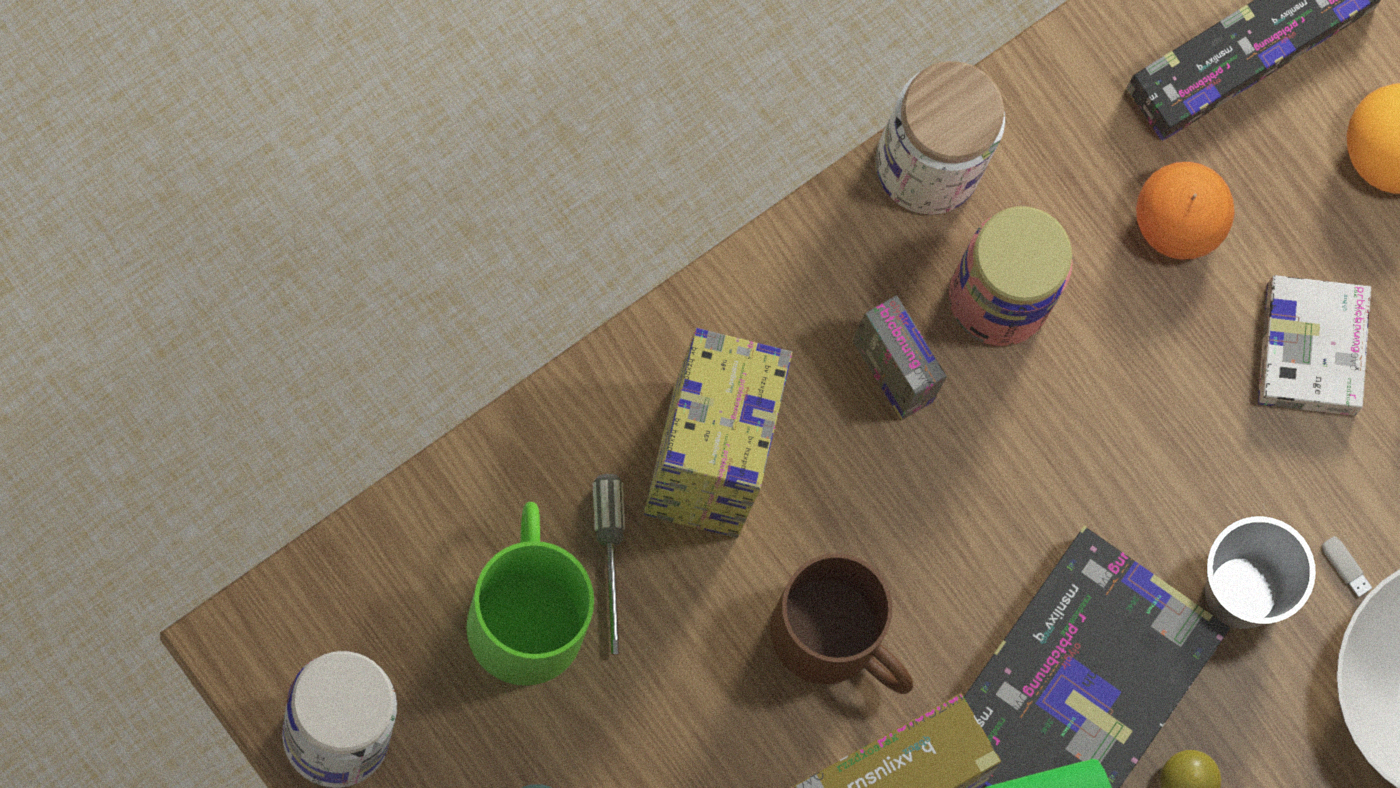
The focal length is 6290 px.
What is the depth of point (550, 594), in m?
4.42
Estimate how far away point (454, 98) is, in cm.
541.3
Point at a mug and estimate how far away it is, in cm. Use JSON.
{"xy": [836, 623], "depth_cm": 443.8}
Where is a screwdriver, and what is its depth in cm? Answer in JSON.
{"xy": [610, 537], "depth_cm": 442.1}
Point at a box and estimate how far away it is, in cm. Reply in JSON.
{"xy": [899, 357], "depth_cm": 441.0}
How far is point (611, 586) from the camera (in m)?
4.42
